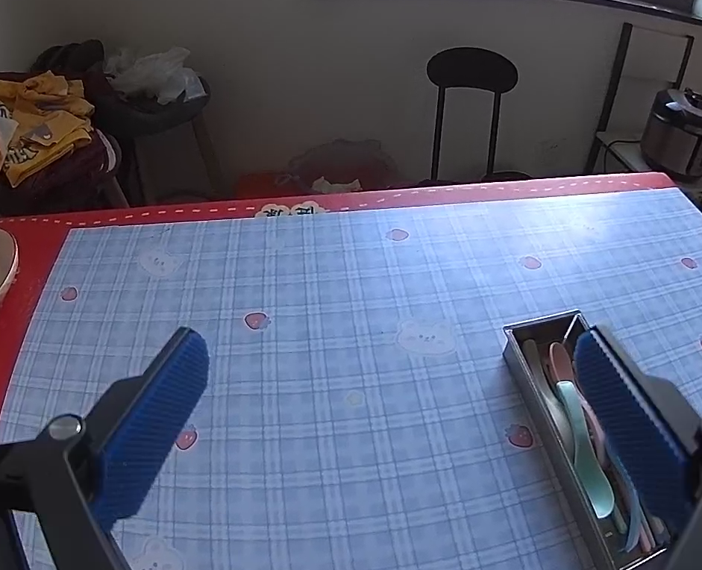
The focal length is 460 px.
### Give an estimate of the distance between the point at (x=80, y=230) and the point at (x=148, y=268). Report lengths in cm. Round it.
about 17 centimeters

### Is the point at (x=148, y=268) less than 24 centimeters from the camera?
no

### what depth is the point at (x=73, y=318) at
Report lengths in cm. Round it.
about 51 centimeters

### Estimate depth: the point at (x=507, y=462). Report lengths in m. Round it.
about 0.40 meters

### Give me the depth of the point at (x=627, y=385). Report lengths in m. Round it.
about 0.08 meters

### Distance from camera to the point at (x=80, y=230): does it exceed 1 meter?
no

